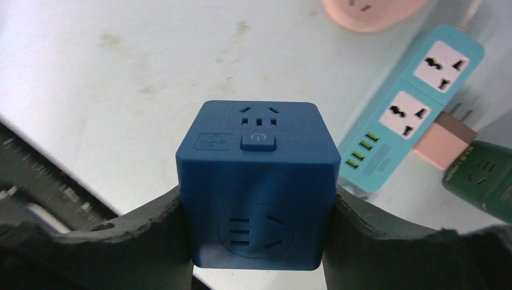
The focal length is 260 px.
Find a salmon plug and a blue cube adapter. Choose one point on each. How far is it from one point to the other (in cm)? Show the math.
Salmon plug: at (447, 139), depth ≈ 23.9 cm
Blue cube adapter: at (259, 181), depth ≈ 9.0 cm
Offset in the image plane ≈ 17.6 cm
Depth offset = 23.9 − 9.0 = 14.9 cm
Total distance = √(offset in the image plane² + depth offset²) = √(17.6² + 14.9²) = 23.1 cm
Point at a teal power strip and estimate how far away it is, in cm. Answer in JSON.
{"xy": [410, 109], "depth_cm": 23.4}
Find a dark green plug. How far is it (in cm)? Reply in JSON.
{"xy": [483, 178], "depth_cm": 22.3}
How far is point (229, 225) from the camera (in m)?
0.100
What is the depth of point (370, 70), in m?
0.259
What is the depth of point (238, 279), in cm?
32.5
